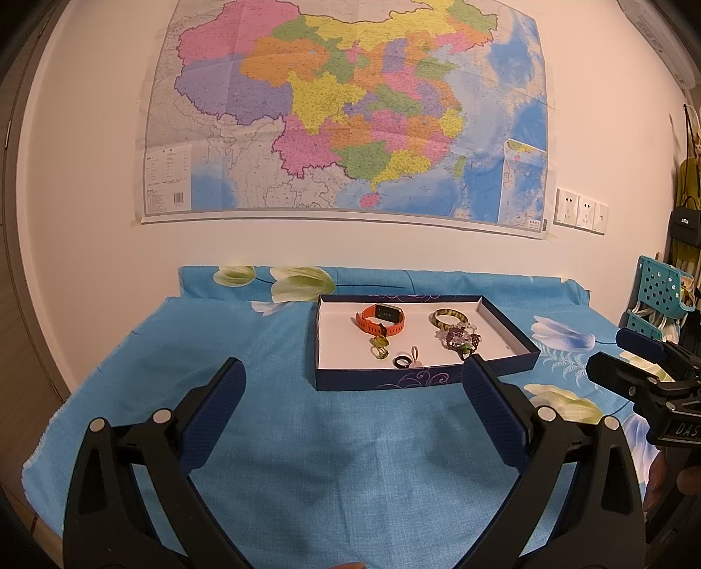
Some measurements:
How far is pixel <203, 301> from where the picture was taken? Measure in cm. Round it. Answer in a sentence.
The distance between the lens and pixel <203, 301> is 44 cm.

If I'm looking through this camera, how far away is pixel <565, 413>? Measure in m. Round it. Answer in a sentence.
Pixel <565, 413> has a depth from the camera of 0.22 m.

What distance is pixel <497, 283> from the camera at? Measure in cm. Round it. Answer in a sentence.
In camera coordinates, pixel <497, 283> has a depth of 53 cm.

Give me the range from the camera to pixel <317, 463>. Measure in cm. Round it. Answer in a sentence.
Pixel <317, 463> sits 19 cm from the camera.

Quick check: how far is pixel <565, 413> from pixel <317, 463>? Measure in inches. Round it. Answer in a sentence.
Going straight from pixel <565, 413> to pixel <317, 463> covers 11 in.

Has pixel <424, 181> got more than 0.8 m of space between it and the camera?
No.

